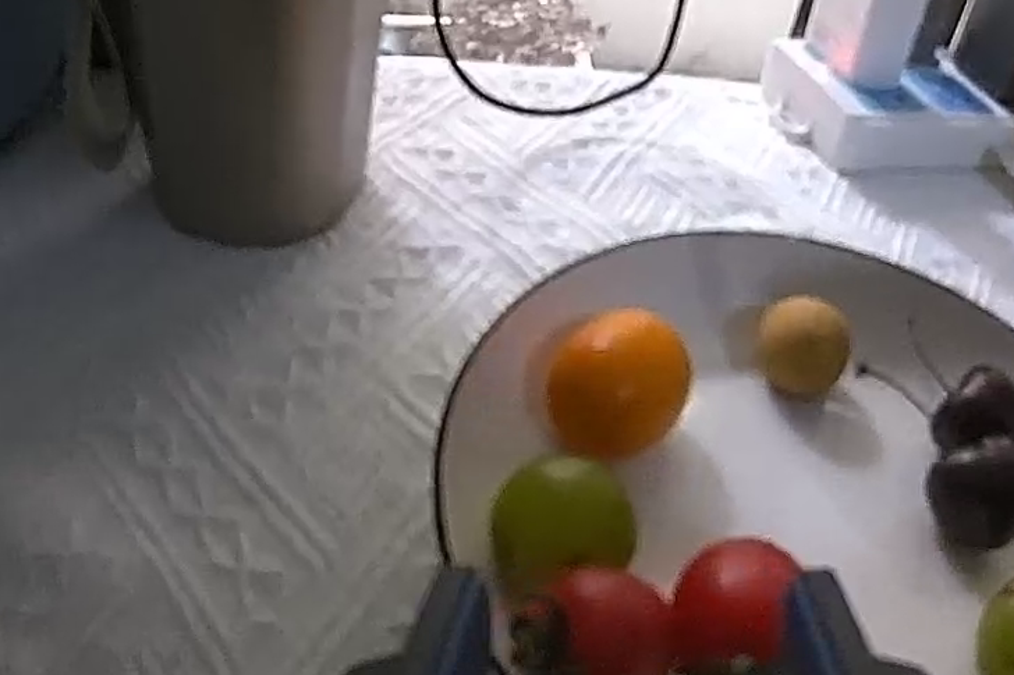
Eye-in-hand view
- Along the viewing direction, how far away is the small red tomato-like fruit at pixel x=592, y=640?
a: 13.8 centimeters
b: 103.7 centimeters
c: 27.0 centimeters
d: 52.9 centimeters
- a
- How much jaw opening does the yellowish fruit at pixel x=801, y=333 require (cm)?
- 2.5 centimeters
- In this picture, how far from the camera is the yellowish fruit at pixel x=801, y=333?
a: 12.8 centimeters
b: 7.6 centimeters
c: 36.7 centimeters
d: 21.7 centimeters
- d
